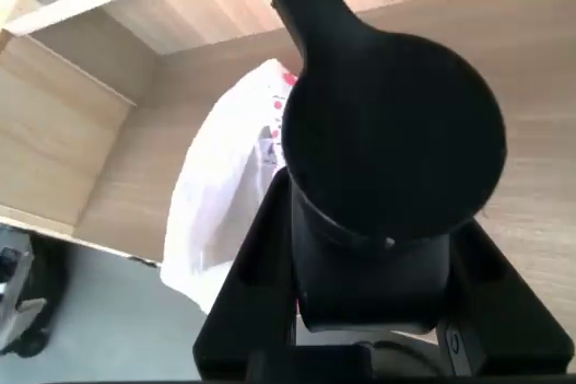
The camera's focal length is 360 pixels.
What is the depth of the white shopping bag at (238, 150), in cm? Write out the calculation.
Physical span ~ 34.8 cm
Endpoints: (170, 287), (281, 66)
Span in pixels = sqrt((281 - 170)**2 + (287 - 66)**2) = 247 px
Distance = focal length * physical span / span in pixels = 360 * 34.8 / 247 = 50.7 cm
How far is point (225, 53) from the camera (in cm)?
75.0
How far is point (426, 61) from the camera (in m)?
0.06
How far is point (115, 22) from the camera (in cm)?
78.3
